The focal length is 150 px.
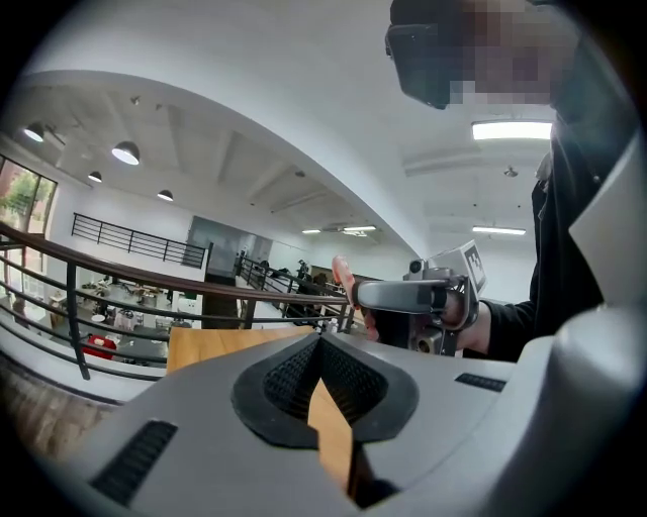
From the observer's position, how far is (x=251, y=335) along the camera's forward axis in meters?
0.760

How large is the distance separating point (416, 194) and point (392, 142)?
3.900 feet

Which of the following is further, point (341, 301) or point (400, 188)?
point (400, 188)

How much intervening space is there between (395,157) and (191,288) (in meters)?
2.747

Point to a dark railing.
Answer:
(111, 273)

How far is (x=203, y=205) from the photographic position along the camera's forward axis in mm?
4100

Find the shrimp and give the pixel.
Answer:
[340, 274]

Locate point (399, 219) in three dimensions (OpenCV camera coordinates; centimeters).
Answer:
(114.3, -63.0, 209.6)

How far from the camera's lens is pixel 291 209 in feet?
17.020

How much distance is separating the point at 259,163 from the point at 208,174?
203.9 centimetres

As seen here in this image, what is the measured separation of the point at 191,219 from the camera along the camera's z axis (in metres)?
4.096

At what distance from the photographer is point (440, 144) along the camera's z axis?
1.499m

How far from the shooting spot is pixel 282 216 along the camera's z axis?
5.885 metres

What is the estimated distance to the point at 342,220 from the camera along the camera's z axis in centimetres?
504.2

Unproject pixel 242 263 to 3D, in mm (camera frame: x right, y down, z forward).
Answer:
(-2958, 39, 5266)

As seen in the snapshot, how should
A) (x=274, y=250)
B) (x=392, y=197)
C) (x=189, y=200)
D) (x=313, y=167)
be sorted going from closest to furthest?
(x=313, y=167), (x=392, y=197), (x=189, y=200), (x=274, y=250)

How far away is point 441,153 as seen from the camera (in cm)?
162.4

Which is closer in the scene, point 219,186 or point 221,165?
point 221,165

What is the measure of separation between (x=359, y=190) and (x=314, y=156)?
0.565 meters
